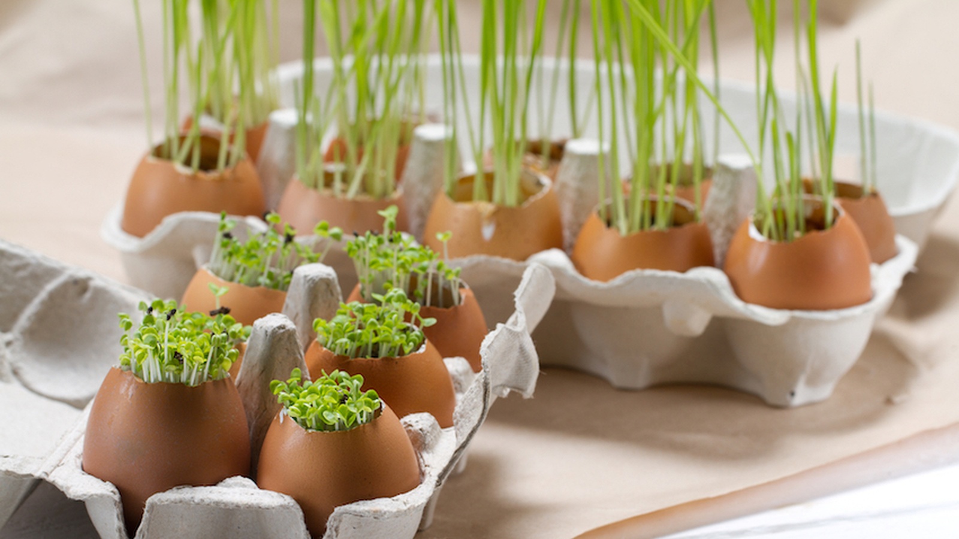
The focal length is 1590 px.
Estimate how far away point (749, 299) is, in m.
0.512
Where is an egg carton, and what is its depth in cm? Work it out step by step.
Location: (701, 296)
Opposite edges: (284, 100), (912, 263)
Size in pixels = sqrt((912 - 284)**2 + (263 - 100)**2) = 649 px
Real size ~ 22.2 cm
Distance from the camera = focal length * real size / size in pixels = 1590 * 22.2 / 649 = 54.4 cm
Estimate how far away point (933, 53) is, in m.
0.797
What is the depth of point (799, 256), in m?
0.503
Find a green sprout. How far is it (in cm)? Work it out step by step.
Location: (865, 132)
Opposite edges: (858, 39), (869, 194)
Size in pixels = sqrt((869 - 858)**2 + (194 - 39)**2) = 155 px
Real size ~ 6.1 cm
Distance from the camera = focal length * real size / size in pixels = 1590 * 6.1 / 155 = 62.6 cm
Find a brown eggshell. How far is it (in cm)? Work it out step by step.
Location: (163, 436)
Opposite edges: (84, 446), (246, 429)
Size in pixels = sqrt((246 - 84)**2 + (446 - 429)**2) = 163 px
Real size ~ 4.1 cm
Distance from the camera = focal length * real size / size in pixels = 1590 * 4.1 / 163 = 40.0 cm
